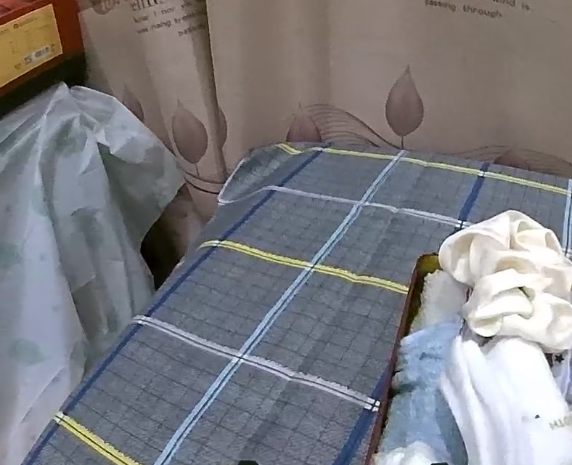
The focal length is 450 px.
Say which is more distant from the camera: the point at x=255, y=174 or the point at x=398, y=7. The point at x=255, y=174
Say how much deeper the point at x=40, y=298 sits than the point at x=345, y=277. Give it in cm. Approx. 26.7cm
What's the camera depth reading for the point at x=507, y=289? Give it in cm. Approx. 19.9cm
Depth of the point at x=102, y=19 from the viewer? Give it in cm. Approx. 64.9cm
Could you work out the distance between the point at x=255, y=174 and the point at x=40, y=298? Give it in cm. Approx. 39.5cm
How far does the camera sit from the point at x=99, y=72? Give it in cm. Approx. 72.3cm
